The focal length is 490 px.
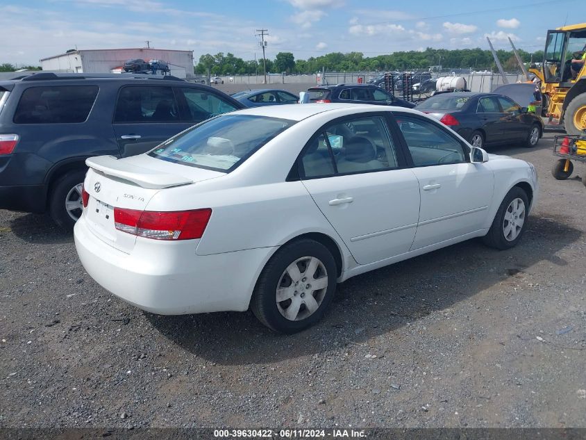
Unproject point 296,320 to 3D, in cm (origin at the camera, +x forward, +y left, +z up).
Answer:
(363, -3, -74)

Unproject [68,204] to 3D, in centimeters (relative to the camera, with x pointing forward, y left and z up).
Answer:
(583, 269, 19)

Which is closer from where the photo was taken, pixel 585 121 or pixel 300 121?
pixel 300 121

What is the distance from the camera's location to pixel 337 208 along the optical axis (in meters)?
3.68

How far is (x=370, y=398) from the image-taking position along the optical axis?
9.70ft

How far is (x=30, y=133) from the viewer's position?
547 centimetres

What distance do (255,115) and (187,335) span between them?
1888mm

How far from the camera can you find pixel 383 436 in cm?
266

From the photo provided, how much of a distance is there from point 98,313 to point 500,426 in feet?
10.1

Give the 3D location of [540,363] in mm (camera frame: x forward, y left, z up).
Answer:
(3307, -1682, -972)

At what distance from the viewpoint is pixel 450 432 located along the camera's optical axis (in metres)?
2.68

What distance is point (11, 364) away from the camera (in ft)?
10.9

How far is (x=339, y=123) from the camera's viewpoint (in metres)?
3.94

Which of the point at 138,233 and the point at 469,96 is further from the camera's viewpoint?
the point at 469,96

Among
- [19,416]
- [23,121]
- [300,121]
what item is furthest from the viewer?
[23,121]

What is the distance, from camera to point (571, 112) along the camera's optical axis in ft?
42.9

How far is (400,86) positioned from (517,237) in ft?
125

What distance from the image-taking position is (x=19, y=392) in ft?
9.94

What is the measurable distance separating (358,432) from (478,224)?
2958 mm

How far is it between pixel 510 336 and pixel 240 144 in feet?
8.16

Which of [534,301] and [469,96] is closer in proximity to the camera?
[534,301]

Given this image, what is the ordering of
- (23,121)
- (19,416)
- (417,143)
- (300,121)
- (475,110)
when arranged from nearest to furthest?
(19,416) < (300,121) < (417,143) < (23,121) < (475,110)

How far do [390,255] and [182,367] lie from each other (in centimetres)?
196
